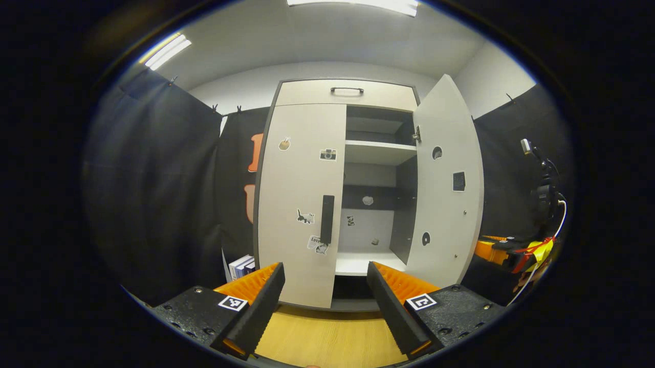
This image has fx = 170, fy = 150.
The distance from the camera to pixel 274,69 is 1540 mm.
The camera is separated from the shoe cabinet at 348,94 by 501 mm.
Pixel 418,275 appears at a camera distance of 345 mm.
The distance from the camera to pixel 312,137 comes out to 491 mm.
